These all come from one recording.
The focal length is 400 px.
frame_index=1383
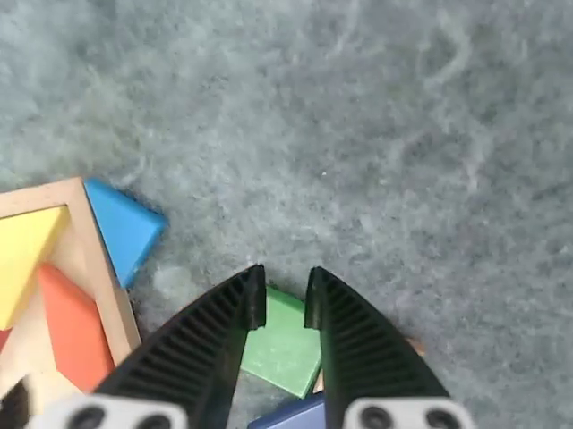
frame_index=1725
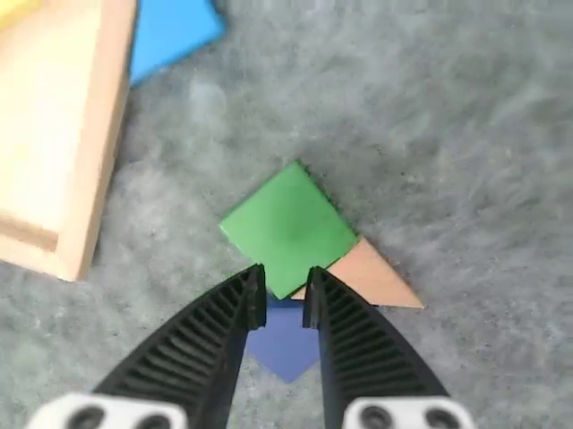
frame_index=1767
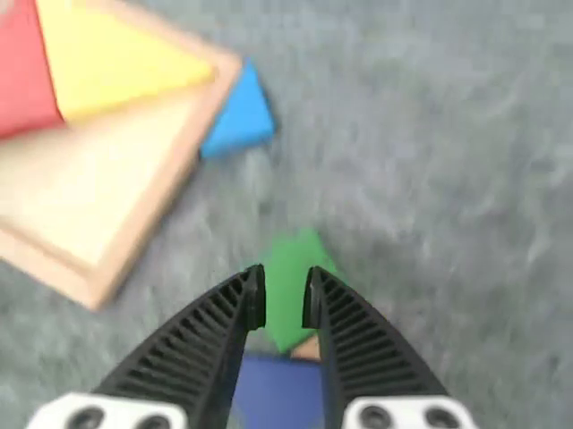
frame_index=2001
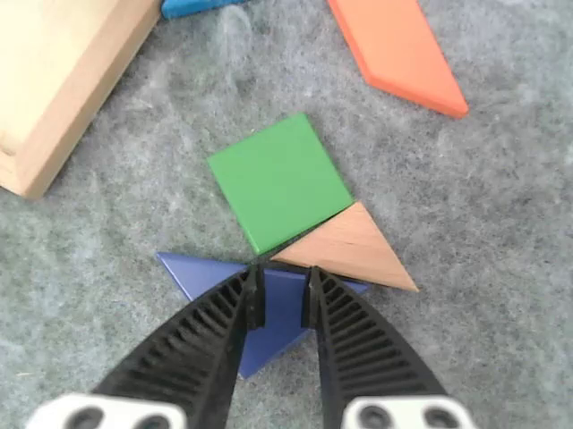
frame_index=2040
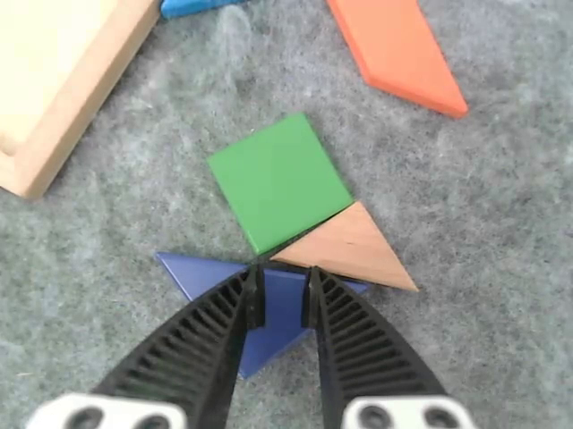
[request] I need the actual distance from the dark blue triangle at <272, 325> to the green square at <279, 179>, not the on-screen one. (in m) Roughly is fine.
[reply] About 0.05 m.
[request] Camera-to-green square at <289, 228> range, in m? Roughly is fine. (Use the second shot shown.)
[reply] Roughly 0.14 m.
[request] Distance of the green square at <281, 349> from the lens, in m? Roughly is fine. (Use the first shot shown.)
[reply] Around 0.16 m.
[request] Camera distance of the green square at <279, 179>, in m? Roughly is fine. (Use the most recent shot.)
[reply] Maybe 0.13 m.
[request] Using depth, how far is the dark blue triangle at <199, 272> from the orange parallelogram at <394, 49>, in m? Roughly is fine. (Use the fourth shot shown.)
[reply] approx 0.10 m
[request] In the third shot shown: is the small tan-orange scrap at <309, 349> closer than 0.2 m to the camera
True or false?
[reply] True.
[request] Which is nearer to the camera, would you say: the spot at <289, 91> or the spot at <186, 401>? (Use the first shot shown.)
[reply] The spot at <186, 401> sits closer.
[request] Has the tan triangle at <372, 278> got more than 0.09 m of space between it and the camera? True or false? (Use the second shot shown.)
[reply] True.
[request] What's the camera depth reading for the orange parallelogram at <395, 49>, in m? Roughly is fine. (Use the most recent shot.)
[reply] The camera is 0.14 m from the orange parallelogram at <395, 49>.
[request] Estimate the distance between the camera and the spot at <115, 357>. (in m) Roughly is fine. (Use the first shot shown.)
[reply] Roughly 0.18 m from the viewpoint.
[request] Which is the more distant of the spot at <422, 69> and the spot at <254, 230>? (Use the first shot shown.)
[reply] The spot at <254, 230> is more distant.
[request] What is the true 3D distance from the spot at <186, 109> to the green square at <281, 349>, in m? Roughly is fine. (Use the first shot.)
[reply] My estimate is 0.10 m.
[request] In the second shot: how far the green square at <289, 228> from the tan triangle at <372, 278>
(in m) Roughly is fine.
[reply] ~0.03 m
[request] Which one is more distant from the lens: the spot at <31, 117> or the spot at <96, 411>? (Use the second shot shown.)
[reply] The more distant is the spot at <31, 117>.
